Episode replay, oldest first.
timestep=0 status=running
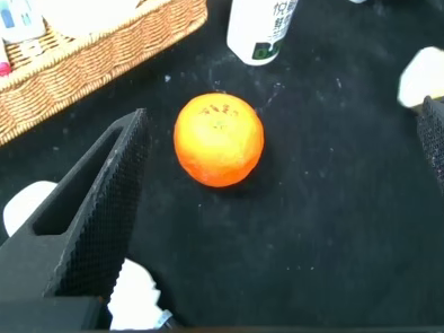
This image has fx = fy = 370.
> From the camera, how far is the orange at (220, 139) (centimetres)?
26.6 centimetres
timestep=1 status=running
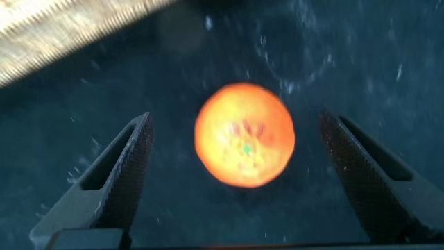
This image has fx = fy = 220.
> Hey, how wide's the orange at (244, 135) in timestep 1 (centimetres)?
6.7 centimetres
